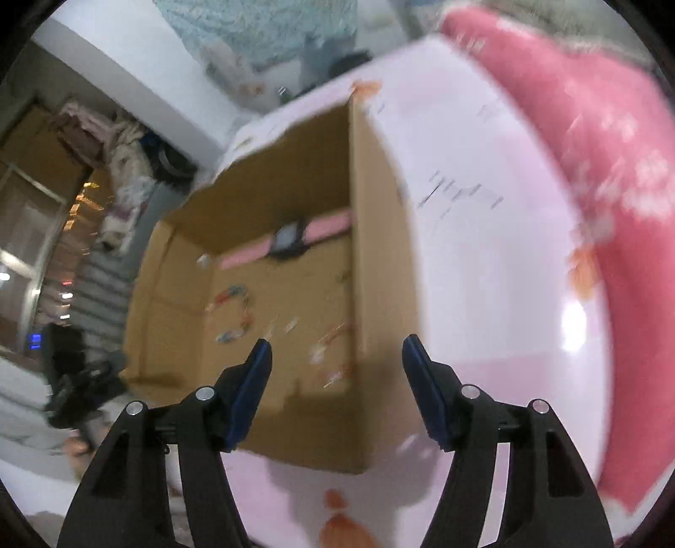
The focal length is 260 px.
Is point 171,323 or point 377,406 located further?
point 171,323

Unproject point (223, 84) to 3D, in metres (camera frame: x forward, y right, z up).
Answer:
(1.341, -0.795, 1.378)

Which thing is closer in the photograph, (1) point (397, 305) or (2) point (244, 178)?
(1) point (397, 305)

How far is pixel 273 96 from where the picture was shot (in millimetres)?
1467

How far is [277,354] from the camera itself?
0.238 metres

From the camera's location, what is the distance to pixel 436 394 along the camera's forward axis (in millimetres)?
72

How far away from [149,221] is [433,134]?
147.8 centimetres

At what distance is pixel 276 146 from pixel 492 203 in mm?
180

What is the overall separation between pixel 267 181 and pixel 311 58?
64.63 inches

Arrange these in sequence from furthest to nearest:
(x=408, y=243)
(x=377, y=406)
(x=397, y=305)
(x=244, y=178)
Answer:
(x=244, y=178)
(x=408, y=243)
(x=397, y=305)
(x=377, y=406)

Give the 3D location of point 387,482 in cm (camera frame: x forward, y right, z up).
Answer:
(14.3, 3.9, -15.1)

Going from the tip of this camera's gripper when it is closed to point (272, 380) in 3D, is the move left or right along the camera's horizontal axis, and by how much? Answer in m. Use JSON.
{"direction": "left", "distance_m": 0.060}

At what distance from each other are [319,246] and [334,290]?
5.2 centimetres

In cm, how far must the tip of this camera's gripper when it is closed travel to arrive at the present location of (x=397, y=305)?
3.8

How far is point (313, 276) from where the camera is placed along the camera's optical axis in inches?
9.81

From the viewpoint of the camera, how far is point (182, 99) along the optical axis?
1.109m

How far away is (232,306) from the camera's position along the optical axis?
0.298 meters

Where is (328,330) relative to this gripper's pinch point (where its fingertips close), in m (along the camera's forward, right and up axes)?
(0.090, -0.007, -0.009)

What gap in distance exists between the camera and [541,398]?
10.9 cm

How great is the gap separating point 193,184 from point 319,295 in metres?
1.977

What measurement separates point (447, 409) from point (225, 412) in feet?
0.224

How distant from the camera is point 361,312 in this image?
0.294 feet

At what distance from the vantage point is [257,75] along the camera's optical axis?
4.285 ft

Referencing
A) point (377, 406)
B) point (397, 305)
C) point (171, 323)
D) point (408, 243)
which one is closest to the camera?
point (377, 406)

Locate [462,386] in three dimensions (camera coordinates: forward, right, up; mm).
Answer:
(72, 42, -36)

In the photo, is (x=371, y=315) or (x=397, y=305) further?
(x=397, y=305)

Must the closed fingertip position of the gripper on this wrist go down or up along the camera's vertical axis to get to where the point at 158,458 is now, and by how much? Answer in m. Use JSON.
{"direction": "down", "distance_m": 0.018}
